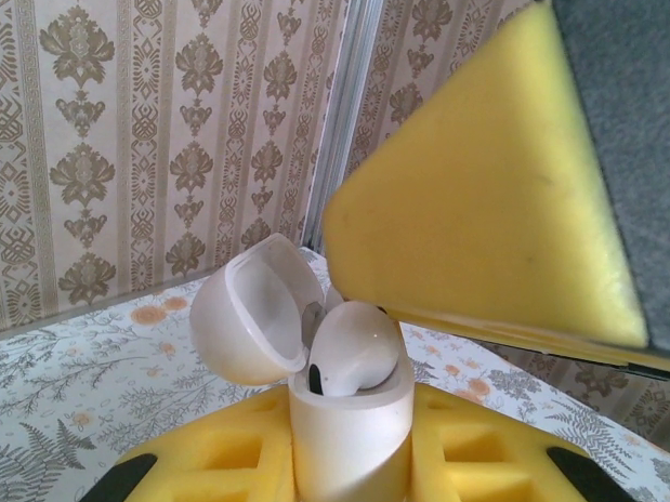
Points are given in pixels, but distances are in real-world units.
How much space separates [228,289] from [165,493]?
30mm

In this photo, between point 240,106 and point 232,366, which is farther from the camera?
point 240,106

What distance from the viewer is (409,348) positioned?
0.588 metres

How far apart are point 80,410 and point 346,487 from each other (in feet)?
1.366

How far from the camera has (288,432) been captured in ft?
0.237

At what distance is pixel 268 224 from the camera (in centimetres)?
76.5

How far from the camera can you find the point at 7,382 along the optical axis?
0.402 m

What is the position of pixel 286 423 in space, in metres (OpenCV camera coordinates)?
(-0.009, 0.030, 0.074)

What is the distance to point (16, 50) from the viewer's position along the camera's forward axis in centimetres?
39.0

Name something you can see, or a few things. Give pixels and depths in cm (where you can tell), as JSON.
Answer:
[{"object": "white charging case", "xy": [350, 422], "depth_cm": 6.4}, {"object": "whitish earbud", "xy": [350, 353], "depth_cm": 7.1}, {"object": "lid", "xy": [252, 311]}]

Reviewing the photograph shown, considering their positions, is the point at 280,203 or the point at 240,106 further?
the point at 280,203

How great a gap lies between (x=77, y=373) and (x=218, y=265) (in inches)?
12.03

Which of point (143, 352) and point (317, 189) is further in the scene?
point (317, 189)

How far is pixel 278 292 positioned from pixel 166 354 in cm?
44.8

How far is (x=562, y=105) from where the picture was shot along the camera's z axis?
38 millimetres

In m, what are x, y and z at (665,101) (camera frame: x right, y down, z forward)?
(0.029, -0.013, 0.036)

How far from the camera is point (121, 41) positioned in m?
0.453

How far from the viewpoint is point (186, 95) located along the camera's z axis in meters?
0.537
